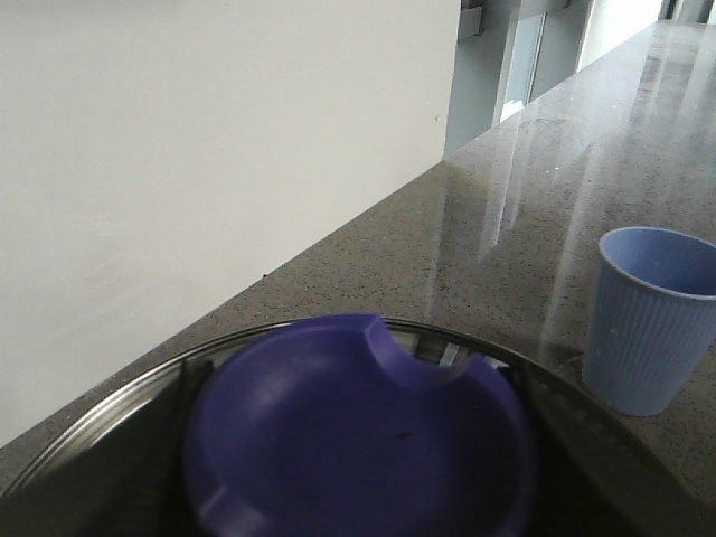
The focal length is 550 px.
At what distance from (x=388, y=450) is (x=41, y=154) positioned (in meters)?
0.28

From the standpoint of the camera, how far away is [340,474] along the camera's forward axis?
0.08 m

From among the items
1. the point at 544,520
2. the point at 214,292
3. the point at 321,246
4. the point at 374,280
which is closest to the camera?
the point at 544,520

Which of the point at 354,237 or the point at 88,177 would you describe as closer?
the point at 88,177

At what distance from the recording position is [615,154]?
2.572 ft

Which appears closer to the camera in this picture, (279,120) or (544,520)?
(544,520)

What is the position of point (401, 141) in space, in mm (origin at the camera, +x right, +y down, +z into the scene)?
(49, -122, 642)

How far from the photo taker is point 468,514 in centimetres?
7.9

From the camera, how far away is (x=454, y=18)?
0.66m

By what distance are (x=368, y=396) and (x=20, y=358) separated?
0.30m

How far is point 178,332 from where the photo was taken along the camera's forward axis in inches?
16.27

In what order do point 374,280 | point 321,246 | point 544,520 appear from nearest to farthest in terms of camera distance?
1. point 544,520
2. point 374,280
3. point 321,246

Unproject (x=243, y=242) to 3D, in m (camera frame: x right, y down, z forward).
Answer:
(-0.094, -0.003, 0.449)

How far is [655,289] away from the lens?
0.32 m

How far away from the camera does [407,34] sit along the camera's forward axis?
57.5cm

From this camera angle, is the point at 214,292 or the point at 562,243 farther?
the point at 562,243

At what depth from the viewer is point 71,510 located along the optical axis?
61mm

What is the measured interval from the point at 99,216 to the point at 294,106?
0.19 meters

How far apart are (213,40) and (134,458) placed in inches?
13.51

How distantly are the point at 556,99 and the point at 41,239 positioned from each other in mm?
937

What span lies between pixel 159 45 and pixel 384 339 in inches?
11.72

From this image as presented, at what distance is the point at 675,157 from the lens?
0.79 m

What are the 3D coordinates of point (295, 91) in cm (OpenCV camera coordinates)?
(-5.1, -12.7, 45.2)
